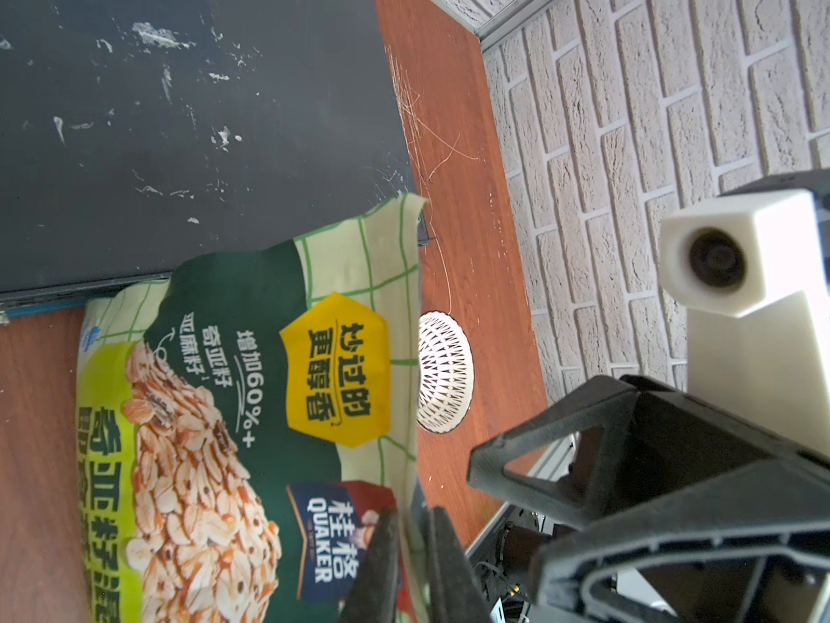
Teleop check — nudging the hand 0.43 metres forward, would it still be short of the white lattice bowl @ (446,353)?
no
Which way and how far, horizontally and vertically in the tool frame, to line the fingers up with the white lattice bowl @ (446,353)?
0.034 metres right, then 0.120 metres down
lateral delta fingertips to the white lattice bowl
0.034 metres right
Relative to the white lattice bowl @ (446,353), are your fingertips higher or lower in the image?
lower
